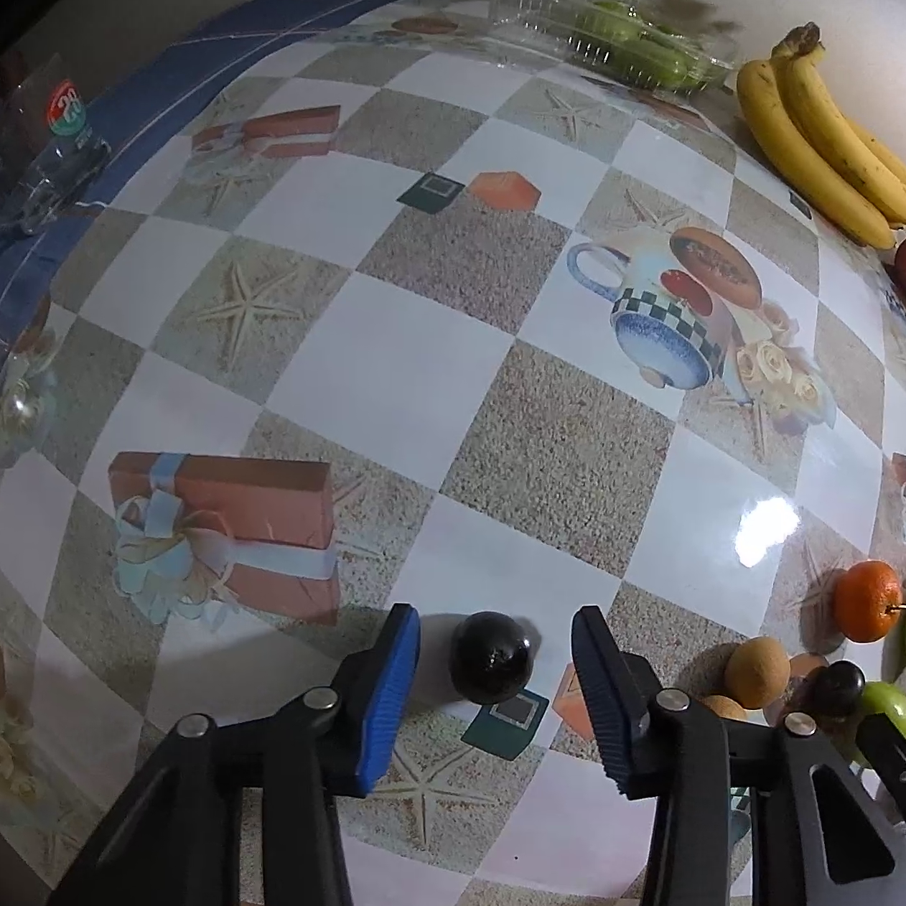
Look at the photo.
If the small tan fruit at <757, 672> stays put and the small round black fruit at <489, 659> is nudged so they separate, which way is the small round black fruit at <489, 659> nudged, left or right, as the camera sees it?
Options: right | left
left
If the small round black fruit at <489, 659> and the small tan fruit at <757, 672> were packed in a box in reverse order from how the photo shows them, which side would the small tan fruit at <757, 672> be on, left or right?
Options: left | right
left
